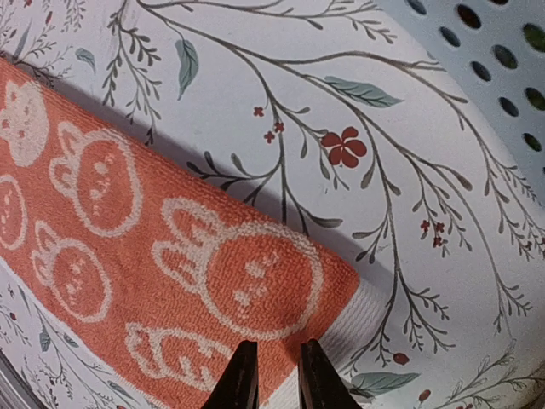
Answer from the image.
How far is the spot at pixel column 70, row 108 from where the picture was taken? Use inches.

4 in

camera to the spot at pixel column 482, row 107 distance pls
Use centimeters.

9 cm

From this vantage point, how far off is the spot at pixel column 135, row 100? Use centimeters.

11 cm

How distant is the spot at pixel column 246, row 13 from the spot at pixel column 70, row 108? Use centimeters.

9 cm

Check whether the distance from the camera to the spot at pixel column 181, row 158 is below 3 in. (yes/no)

no

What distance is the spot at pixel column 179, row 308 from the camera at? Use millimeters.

116 mm

